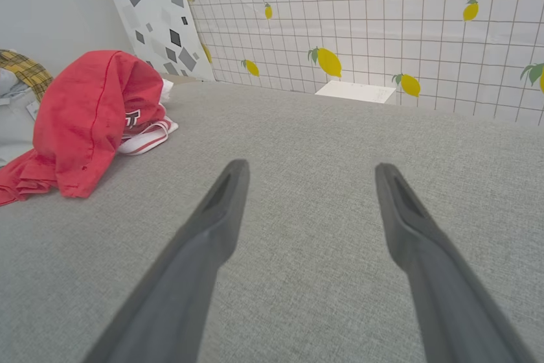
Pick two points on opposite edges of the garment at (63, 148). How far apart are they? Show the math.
Actual size ≈ 9.9 cm
Edge pixels: (37, 115), (95, 189)
Size in the image = √((95 - 37)² + (189 - 115)²) = 94 px
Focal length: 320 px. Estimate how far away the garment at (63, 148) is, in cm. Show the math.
Depth = focal length × actual size / size in the image = 320 × 9.9 / 94 = 33.7 cm
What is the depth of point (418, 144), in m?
0.316
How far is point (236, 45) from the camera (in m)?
1.170
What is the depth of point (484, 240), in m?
0.212
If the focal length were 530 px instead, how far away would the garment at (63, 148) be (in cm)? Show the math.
Depth = focal length × actual size / size in the image = 530 × 9.9 / 94 = 55.8 cm
